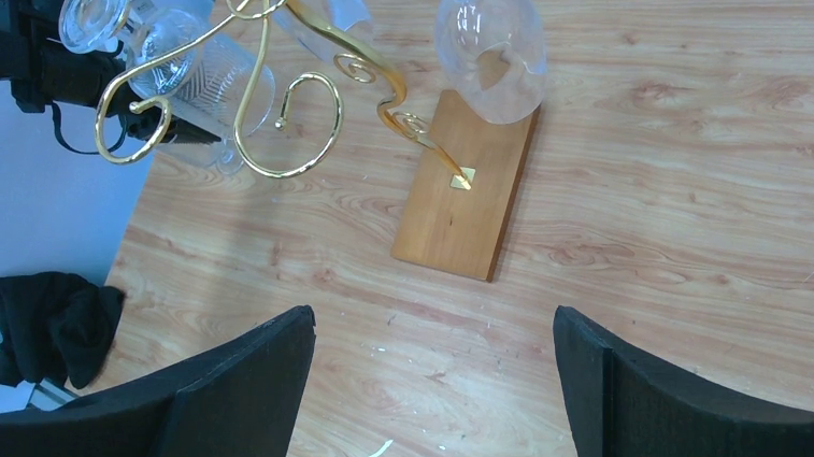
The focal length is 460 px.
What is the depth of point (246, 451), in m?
0.10
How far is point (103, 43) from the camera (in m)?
0.27
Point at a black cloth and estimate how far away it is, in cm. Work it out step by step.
Location: (60, 312)
Endpoints: (58, 384), (62, 273)
Span in pixels = √((62 - 58)² + (384 - 273)²) = 111 px
Actual span ≈ 17.2 cm
Depth = focal length × actual span / span in pixels = 460 × 17.2 / 111 = 71.3 cm
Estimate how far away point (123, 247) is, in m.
0.73
